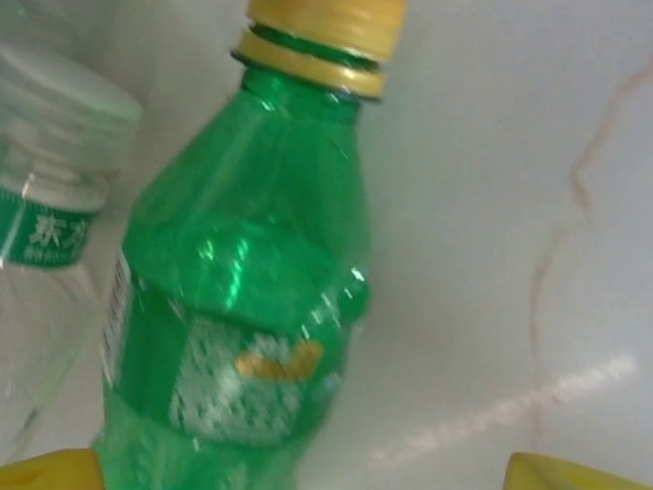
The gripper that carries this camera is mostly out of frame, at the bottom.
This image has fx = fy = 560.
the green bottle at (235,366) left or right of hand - left
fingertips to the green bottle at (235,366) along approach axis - 24 mm
